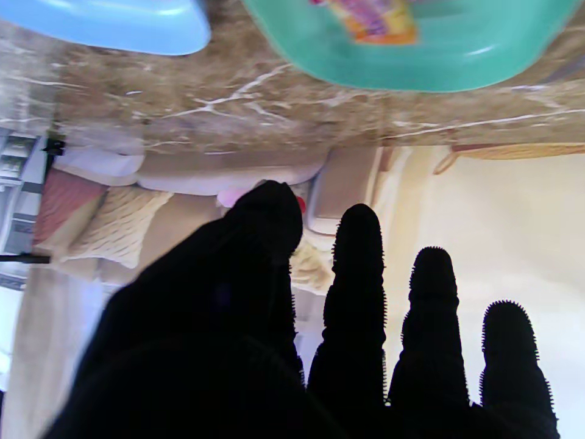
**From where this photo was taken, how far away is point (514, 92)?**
235 mm

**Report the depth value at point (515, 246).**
292 mm

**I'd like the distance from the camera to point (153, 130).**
531 mm

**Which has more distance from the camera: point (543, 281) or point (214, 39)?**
Point (543, 281)

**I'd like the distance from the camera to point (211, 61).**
270 mm

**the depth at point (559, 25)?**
138 mm

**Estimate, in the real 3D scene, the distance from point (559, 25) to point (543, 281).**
222 mm

